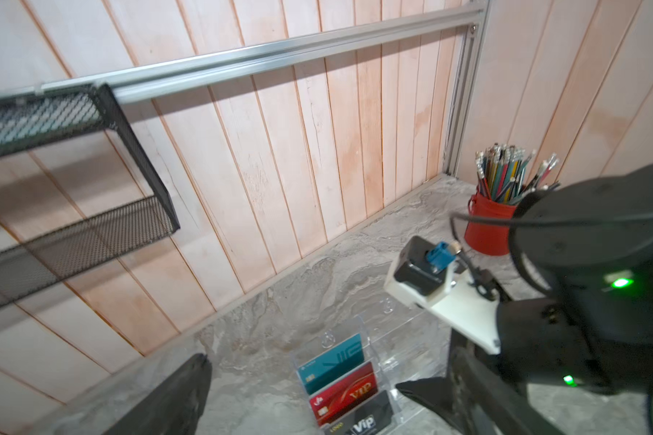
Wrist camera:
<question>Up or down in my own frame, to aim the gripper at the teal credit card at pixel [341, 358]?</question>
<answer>down</answer>
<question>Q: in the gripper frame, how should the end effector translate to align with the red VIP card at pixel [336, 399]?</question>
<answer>right by 0.5 inches and down by 8.7 inches</answer>
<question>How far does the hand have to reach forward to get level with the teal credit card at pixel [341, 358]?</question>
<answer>5.6 inches</answer>
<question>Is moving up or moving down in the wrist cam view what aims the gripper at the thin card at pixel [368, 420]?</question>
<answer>down</answer>
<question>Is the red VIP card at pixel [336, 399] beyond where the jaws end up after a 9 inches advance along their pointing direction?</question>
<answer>no</answer>
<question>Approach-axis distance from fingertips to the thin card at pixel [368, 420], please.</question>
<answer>4.1 inches</answer>
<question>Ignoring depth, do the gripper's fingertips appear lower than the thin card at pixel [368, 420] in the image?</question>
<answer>no</answer>
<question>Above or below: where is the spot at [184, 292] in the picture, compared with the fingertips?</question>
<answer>above</answer>
